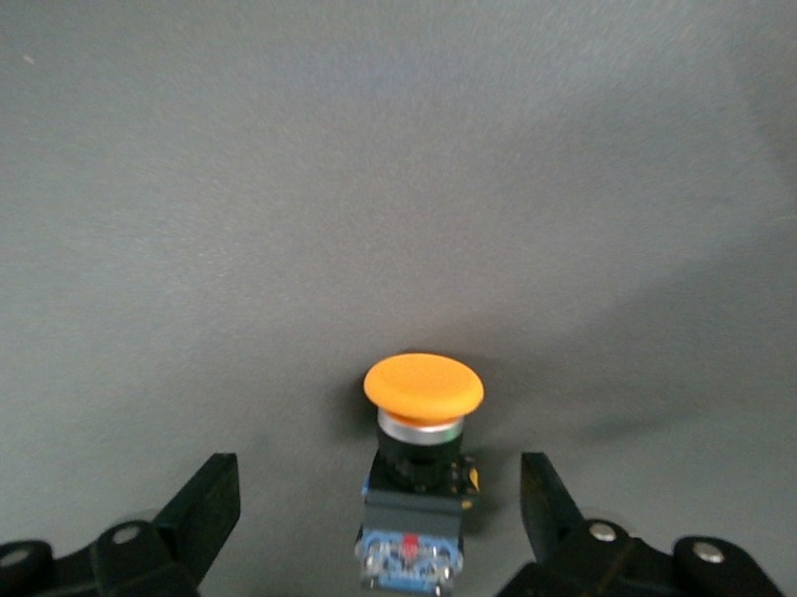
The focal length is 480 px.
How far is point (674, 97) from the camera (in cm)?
15.4
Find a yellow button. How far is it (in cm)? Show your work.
Location: (425, 388)
Edges: (365, 389), (482, 389)
Size in pixels = 482 - 365 = 117 px
True size ~ 3.8 cm
Distance from the camera = focal length * true size / size in pixels = 480 * 3.8 / 117 = 15.6 cm
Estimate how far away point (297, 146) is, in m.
0.166
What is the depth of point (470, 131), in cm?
16.1
